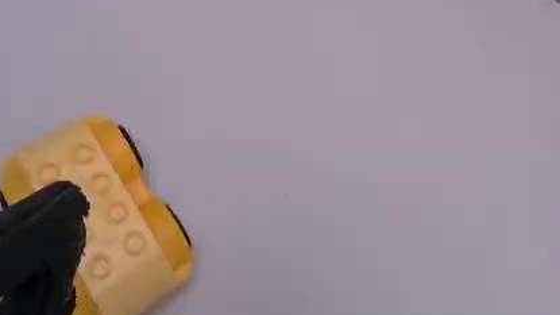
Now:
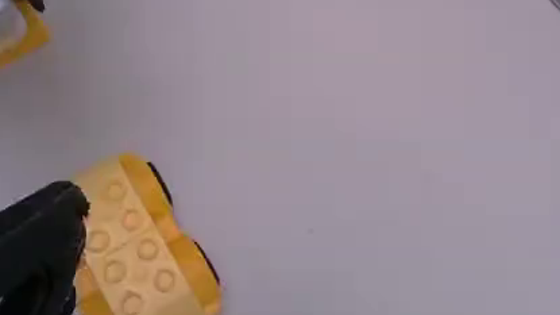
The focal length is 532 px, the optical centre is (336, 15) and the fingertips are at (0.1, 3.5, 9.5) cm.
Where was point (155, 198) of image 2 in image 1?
[126, 161]
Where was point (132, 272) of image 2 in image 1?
[102, 234]
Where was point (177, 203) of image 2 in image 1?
[150, 169]
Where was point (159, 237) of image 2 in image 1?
[130, 200]
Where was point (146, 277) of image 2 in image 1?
[116, 240]
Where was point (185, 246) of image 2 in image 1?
[156, 209]
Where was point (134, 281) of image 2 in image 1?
[103, 244]
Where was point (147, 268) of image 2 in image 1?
[117, 230]
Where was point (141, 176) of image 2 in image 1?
[111, 140]
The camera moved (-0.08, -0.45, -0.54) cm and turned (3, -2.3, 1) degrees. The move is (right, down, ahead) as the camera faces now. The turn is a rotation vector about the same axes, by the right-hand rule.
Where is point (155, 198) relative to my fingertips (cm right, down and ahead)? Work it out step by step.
Match in image 1: (126, 161)
Lens distortion: small
Without the rotation = (126, 161) rotated by (-3, 2.3, -1) degrees = (150, 192)
Disparity in y = 192 - 198 = -6 px, too small to triangulate
Estimated depth ~ 26.1 cm
Right of the camera = (x - centre x) * depth / focal length = (155 - 336) * 26.1 / 532 = -8.9 cm
Down from the camera = (y - centre y) * depth / focal length = (198 - 15) * 26.1 / 532 = 9.0 cm
Offset = (right, down, depth) - fingertips = (-8.9, 9.0, 26.1) - (0.1, 3.5, 9.5) = (-9.0, 5.5, 16.6) cm
Between the fingers? no
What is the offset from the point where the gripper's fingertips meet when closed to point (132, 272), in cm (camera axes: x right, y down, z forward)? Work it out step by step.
Match in image 1: (102, 234)
Lens distortion: small
Without the rotation = (102, 234) rotated by (-3, 2.3, -1) degrees = (126, 267)
Disparity in x = 126 - 132 = -6 px, too small to triangulate
Estimated depth ~ 23.5 cm
Right of the camera ~ -9.1 cm
Down from the camera ~ 11.5 cm
Offset = (right, down, depth) - fingertips = (-9.1, 11.5, 23.5) - (0.1, 3.5, 9.5) = (-9.2, 8.0, 14.0) cm
Between the fingers? no
